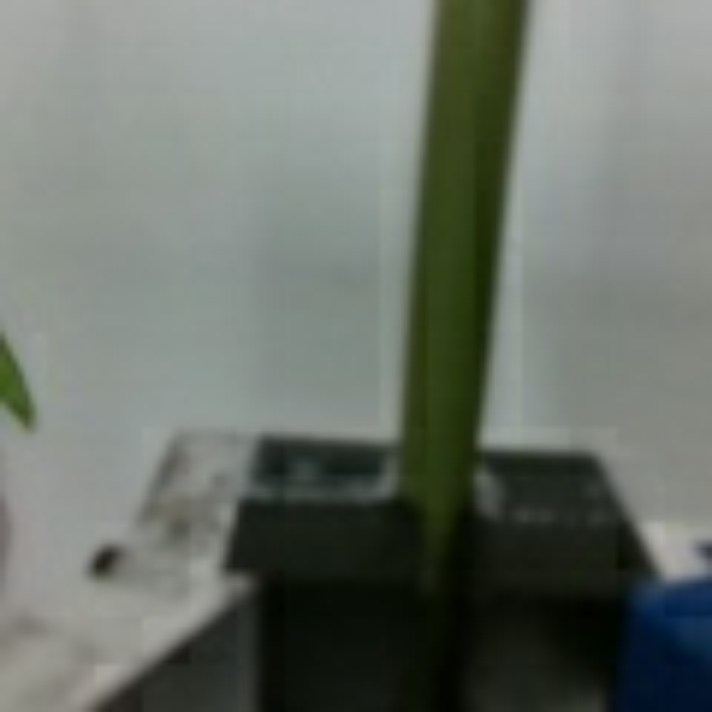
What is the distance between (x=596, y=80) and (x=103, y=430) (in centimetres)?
17.0

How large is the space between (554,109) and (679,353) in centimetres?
7.9

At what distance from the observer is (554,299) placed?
0.257 m

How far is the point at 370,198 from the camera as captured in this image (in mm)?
247

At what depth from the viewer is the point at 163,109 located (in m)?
0.241

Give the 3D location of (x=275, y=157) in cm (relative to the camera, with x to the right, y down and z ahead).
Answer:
(-3.0, -6.2, 24.4)

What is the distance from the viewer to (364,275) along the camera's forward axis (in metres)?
0.254

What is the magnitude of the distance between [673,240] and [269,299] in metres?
0.114

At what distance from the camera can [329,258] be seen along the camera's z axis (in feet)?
0.827

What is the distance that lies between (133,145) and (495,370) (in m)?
0.119

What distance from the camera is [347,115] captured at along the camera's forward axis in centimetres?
24.1

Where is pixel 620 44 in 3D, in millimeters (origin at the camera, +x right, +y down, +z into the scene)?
(61, -89, 237)

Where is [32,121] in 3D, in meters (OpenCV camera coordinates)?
(-0.093, -0.070, 0.242)

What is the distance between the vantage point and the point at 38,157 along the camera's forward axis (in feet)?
0.801

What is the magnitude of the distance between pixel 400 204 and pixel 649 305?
0.253 ft

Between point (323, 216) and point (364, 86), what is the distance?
0.118 feet

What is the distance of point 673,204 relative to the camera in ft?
0.819

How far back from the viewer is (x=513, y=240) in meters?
0.252
